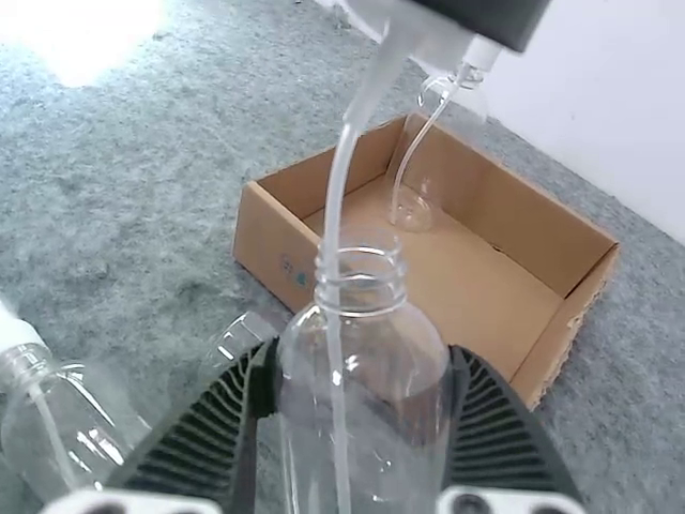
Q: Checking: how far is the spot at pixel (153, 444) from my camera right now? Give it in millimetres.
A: About 86 mm
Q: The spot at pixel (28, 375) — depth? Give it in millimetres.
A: About 181 mm
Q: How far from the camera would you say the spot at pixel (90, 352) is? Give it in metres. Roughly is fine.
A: About 0.20 m
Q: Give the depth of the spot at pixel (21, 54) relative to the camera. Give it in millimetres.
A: About 305 mm
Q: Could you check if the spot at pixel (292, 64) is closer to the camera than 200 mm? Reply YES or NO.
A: NO
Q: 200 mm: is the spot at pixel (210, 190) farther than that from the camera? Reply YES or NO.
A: YES
